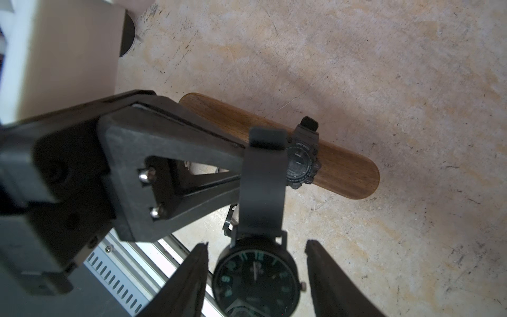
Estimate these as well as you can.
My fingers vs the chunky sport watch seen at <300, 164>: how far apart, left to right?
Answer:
48 millimeters to the right
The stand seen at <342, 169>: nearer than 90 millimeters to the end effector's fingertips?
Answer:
No
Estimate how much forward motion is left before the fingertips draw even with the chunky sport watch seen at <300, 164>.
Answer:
106 millimeters
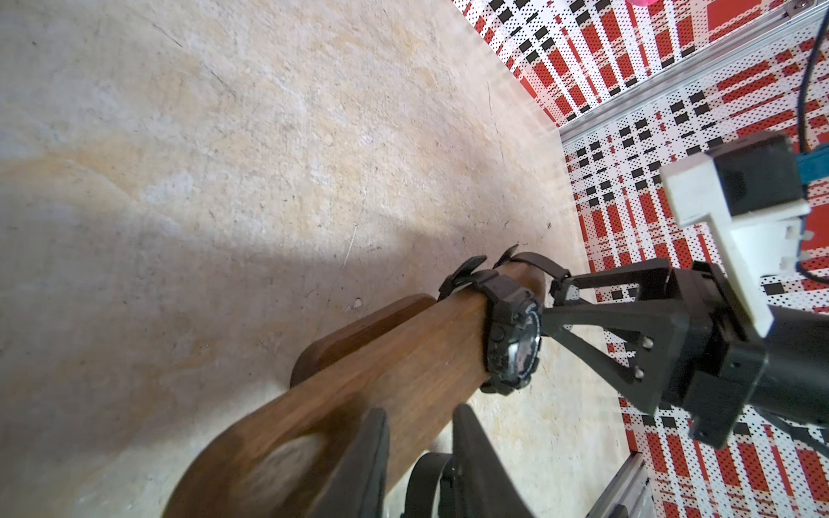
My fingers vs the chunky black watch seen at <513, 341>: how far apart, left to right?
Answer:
50 millimeters to the right
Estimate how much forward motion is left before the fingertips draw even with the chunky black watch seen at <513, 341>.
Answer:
57 millimeters
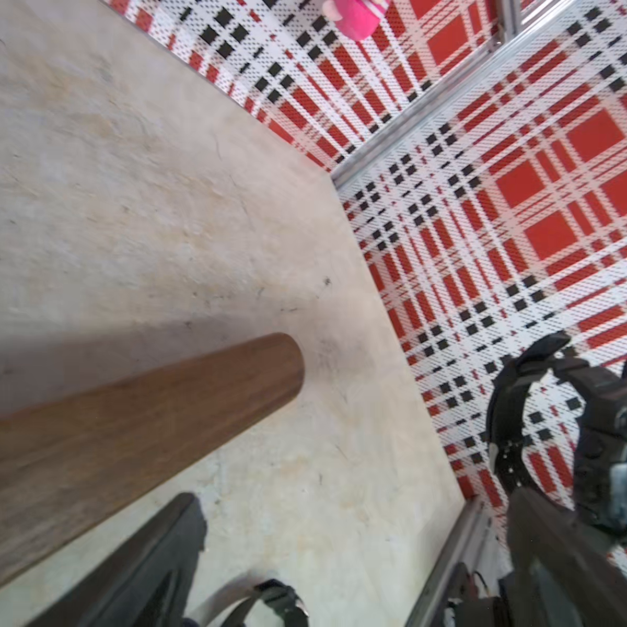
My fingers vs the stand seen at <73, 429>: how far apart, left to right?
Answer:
101 millimeters to the left
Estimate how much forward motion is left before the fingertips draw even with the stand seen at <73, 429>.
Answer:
34 millimeters
